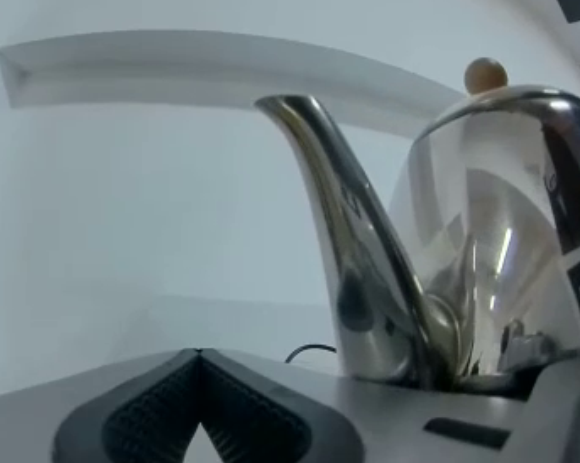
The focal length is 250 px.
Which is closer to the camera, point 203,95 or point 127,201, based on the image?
point 127,201

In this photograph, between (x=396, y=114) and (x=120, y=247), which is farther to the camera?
(x=396, y=114)

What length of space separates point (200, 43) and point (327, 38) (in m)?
0.382

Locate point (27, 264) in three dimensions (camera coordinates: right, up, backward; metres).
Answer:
(-0.763, -0.110, -0.494)

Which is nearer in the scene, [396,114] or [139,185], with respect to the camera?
[139,185]

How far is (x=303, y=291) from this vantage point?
0.789 metres

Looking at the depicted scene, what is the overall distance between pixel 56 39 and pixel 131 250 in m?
0.699

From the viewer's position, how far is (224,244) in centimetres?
71.2

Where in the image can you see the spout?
(332,220)

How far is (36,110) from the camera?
1.672 ft

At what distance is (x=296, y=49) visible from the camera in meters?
0.695

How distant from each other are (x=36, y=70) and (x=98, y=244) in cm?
69.2

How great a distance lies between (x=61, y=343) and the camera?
0.527 meters

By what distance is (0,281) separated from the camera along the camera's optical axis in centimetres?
45.0

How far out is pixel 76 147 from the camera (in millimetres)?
565

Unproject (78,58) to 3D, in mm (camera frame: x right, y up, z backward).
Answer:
(-622, 577, -525)

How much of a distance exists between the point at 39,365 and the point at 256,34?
1227 mm

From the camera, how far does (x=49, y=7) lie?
403 mm
